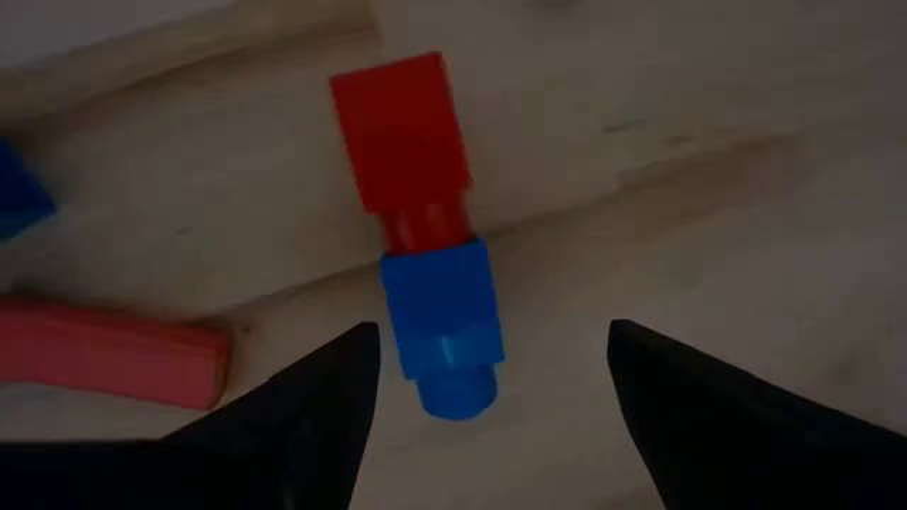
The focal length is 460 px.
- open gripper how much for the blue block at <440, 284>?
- approx. 3.1 centimeters
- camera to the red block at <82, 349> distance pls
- approx. 14.4 centimeters
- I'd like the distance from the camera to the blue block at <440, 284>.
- approx. 13.4 centimeters
